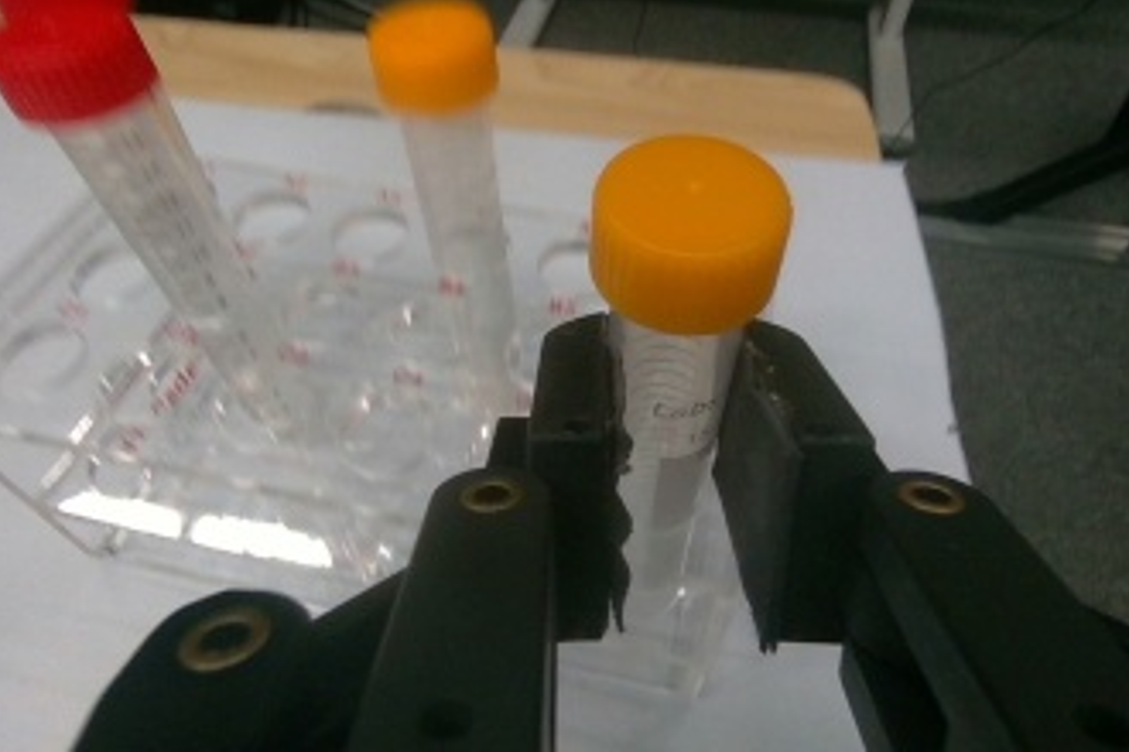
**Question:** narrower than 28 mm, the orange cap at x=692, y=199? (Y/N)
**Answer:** Y.

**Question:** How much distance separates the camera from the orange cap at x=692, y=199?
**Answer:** The z-distance from the camera to the orange cap at x=692, y=199 is 63 mm.

